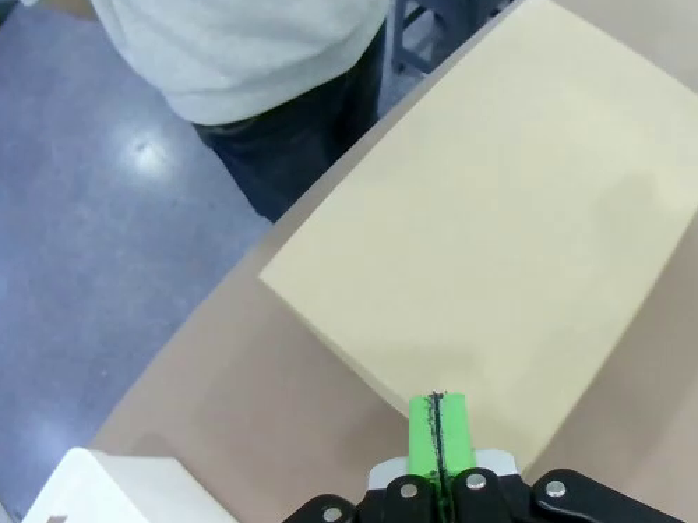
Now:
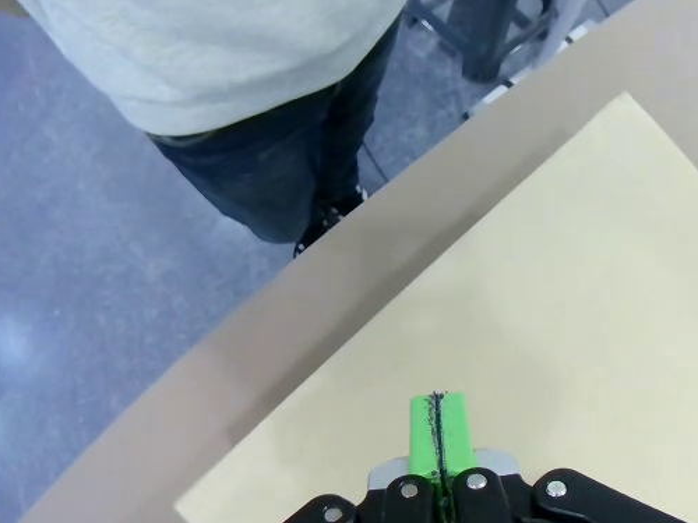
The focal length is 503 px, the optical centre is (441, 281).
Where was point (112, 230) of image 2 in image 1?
[154, 286]
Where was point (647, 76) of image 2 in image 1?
[574, 14]
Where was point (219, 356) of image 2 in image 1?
[288, 235]
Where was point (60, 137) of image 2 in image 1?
[94, 210]
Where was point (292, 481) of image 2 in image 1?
[357, 241]
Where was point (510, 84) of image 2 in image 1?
hidden
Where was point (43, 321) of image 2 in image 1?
[94, 379]
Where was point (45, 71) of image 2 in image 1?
[71, 155]
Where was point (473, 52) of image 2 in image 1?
hidden
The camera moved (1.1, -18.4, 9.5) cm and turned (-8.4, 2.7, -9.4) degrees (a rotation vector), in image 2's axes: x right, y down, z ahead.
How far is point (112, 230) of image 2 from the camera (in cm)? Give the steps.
Match in image 1: (154, 286)
Lens distortion: too large to triangulate
Estimated depth ≈ 119.2 cm
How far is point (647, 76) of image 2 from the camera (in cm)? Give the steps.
Match in image 1: (574, 14)
Lens distortion: too large to triangulate
Estimated depth ≈ 38.9 cm
